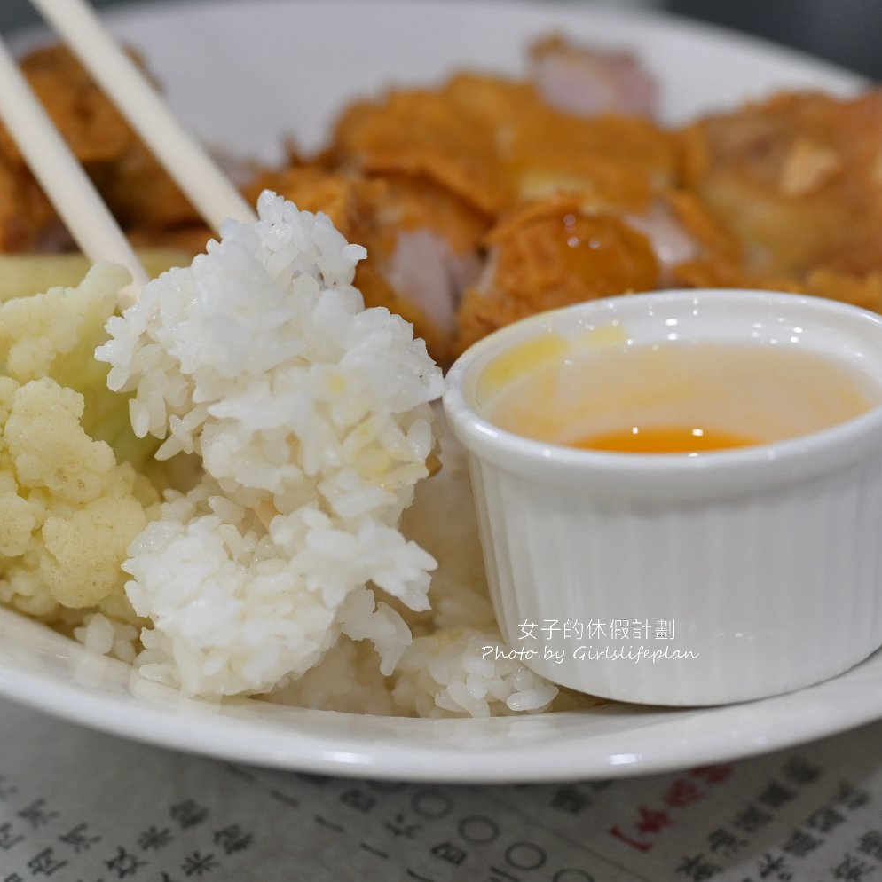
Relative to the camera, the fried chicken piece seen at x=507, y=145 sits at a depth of 0.361 m.
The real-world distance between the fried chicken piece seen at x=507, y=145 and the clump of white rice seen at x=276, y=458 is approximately 0.139 m.
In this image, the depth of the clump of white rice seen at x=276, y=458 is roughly 0.245 m.
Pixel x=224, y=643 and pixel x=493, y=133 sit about 0.161 m from each other.
